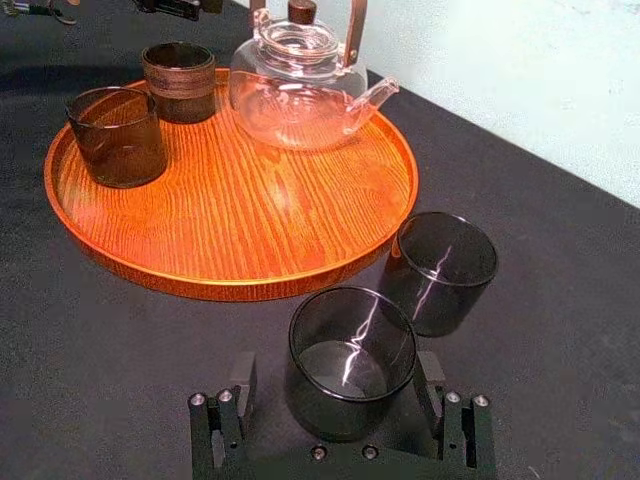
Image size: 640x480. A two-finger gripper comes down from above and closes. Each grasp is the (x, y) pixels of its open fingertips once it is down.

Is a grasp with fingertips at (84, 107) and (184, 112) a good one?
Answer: No

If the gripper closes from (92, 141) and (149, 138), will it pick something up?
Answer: No

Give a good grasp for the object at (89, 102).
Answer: [[63, 147], [174, 130]]

